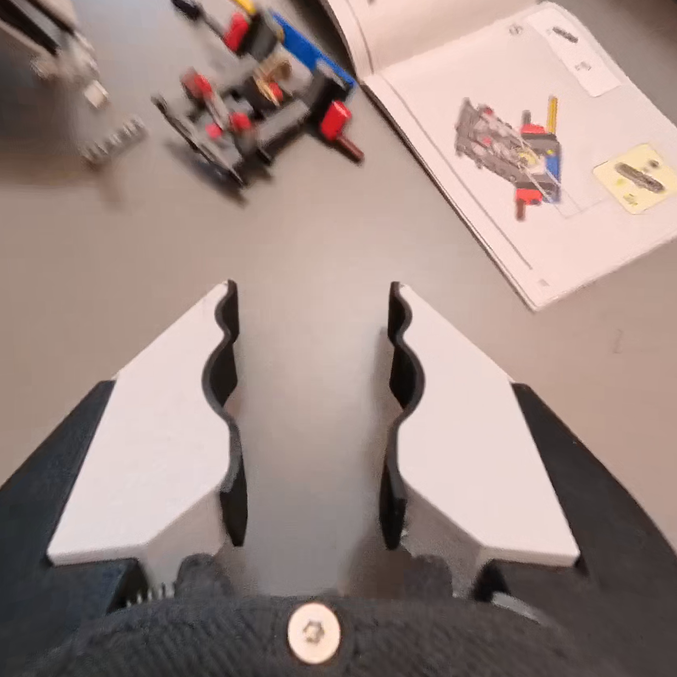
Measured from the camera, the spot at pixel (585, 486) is 3 in away.
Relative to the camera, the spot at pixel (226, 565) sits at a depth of 6 in.
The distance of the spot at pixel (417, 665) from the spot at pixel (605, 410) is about 5 in.
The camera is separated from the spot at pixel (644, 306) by 7 in.
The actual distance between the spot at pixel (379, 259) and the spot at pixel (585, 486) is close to 5 in.
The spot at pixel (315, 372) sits 6 in from the camera.
